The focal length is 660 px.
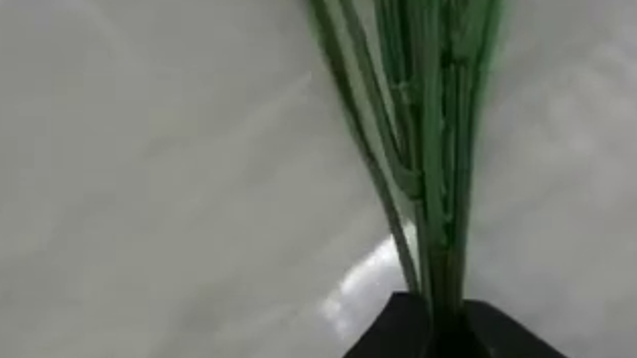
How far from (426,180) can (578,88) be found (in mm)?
28

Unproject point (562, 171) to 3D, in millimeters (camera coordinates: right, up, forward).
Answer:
(38, 1, 100)

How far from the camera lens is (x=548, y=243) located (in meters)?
0.097

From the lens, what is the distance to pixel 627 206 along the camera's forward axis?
3.81 inches

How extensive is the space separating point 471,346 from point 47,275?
6.6cm

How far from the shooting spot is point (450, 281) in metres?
0.102

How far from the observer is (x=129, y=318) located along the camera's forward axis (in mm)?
103

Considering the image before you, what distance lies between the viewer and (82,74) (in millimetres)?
114

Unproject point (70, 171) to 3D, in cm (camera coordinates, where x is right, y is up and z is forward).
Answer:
(-3.9, 0.1, 11.0)

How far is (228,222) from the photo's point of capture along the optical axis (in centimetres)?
10.5

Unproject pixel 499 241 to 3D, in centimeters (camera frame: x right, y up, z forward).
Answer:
(2.8, -1.0, 10.0)

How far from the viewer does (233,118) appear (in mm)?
109

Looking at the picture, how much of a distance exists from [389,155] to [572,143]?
0.095ft

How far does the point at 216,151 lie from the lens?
0.108 metres

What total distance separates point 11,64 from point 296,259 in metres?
0.059

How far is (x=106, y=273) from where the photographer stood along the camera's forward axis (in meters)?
0.105

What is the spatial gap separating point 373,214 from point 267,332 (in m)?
0.024
